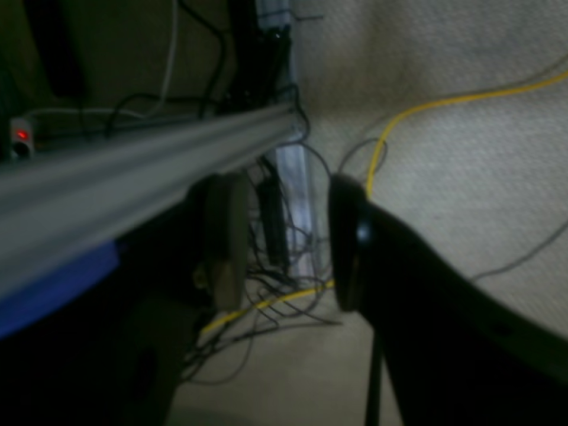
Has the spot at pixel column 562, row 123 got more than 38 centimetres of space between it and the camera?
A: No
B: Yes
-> B
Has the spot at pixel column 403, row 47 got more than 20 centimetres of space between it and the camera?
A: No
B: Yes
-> B
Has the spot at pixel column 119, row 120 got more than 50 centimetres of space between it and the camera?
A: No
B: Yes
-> B
